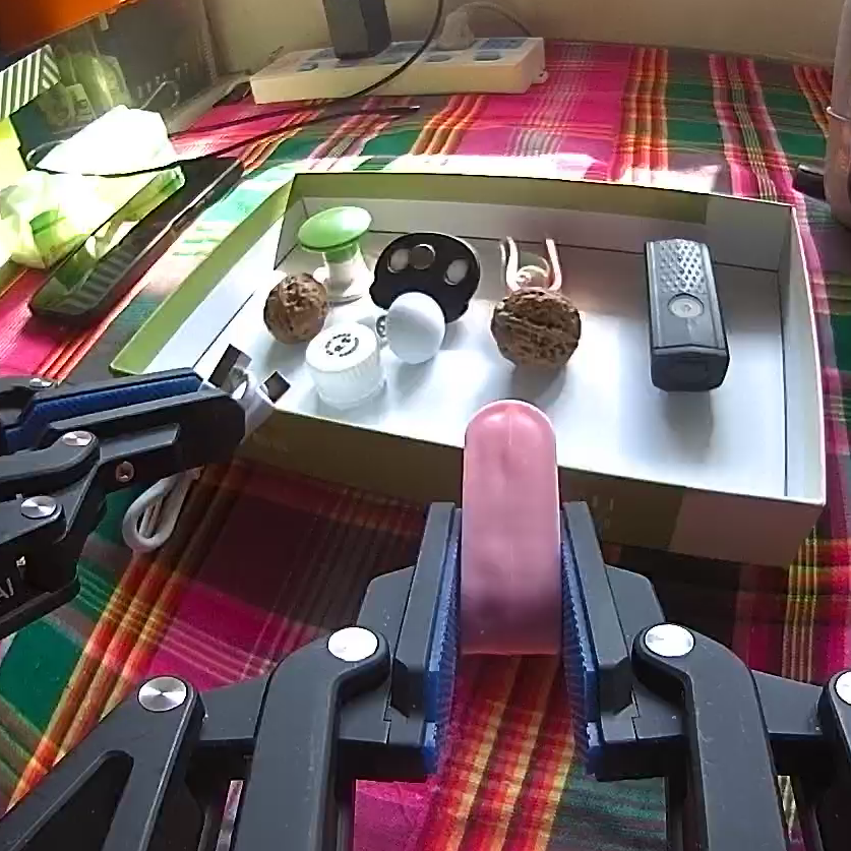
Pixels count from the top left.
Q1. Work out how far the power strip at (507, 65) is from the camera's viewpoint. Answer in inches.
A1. 16.6 in

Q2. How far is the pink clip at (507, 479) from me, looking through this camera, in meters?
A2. 0.112 m

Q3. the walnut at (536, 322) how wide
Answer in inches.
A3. 1.2 in

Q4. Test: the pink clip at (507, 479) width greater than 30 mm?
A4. nope

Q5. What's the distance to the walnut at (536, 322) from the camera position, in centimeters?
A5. 21.4 cm

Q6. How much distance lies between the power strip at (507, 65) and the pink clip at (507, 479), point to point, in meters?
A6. 0.393 m

